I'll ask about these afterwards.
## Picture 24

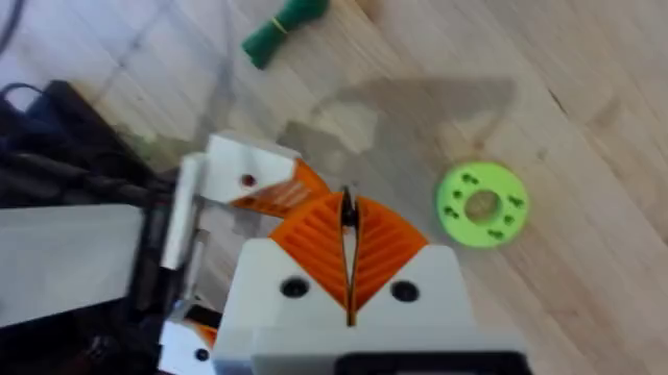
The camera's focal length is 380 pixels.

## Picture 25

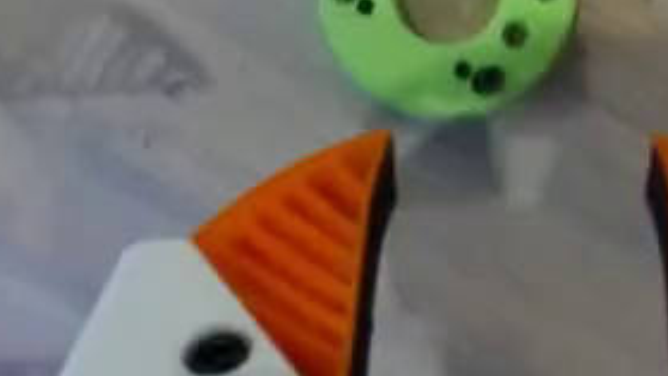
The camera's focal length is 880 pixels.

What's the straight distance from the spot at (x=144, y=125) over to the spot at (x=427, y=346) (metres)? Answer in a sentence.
It comes to 0.133 m.
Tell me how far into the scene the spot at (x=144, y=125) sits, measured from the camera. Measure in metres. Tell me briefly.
0.342 m, roughly.
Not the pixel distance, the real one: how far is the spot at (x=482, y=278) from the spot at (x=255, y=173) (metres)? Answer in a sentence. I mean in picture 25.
It comes to 0.093 m.
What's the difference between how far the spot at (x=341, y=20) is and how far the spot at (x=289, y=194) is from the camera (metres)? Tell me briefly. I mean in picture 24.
by 0.143 m
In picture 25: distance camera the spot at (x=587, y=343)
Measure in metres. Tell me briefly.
Somewhere near 0.318 m.
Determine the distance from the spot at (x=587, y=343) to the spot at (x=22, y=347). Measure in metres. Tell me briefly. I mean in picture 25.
About 0.212 m, straight-line.
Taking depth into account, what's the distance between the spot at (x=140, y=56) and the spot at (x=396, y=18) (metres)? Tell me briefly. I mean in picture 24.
Approximately 0.274 m.
